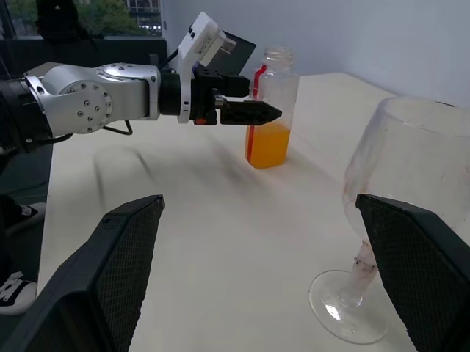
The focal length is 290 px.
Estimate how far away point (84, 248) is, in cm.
6.6
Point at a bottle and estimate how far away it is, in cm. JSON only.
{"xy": [275, 84], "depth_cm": 34.7}
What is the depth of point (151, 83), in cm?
32.9
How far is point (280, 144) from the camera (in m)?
0.42
